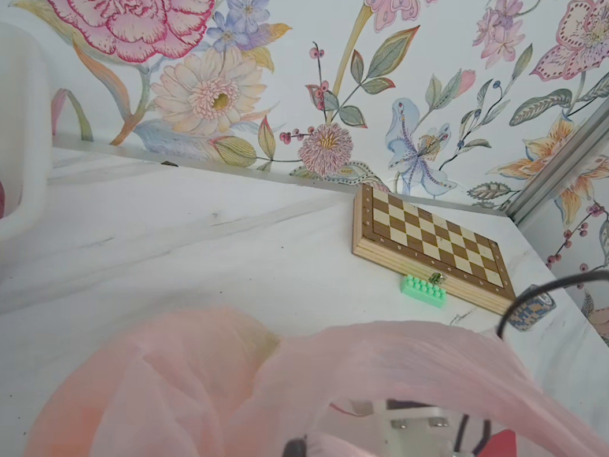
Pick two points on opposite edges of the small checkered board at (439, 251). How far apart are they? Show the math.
True size ≈ 24.8 cm
Edges: (354, 216), (510, 281)
Size in the image = √((510 - 354)² + (281 - 216)²) = 169 px
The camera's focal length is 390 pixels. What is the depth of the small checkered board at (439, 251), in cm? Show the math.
Distance = focal length × true size / size in the image = 390 × 24.8 / 169 = 57.2 cm
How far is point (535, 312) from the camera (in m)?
0.523
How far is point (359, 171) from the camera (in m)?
0.659
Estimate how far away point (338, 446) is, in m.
0.098
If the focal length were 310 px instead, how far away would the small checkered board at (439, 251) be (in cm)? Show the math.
Distance = focal length × true size / size in the image = 310 × 24.8 / 169 = 45.5 cm
